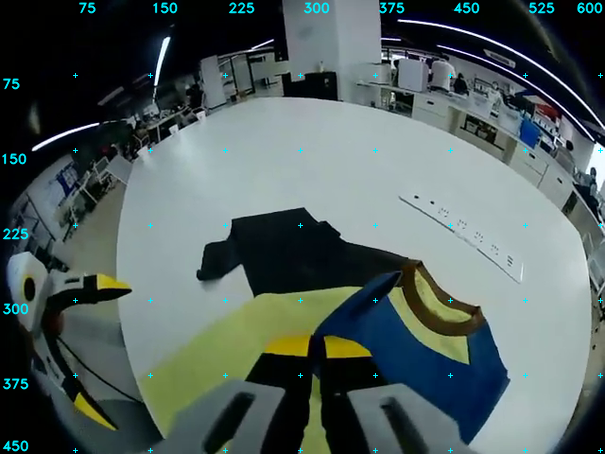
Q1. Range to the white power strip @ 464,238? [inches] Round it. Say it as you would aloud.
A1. eleven inches

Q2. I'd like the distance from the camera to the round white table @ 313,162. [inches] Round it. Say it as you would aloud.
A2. eighteen inches

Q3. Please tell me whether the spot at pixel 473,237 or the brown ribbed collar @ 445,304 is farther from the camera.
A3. the spot at pixel 473,237

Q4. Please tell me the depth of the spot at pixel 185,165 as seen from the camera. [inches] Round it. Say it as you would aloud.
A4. twenty-two inches

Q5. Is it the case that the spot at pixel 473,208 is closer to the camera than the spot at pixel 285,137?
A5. yes

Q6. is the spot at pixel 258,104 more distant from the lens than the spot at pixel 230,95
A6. no

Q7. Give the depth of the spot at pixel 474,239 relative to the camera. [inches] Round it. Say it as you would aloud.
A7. eleven inches

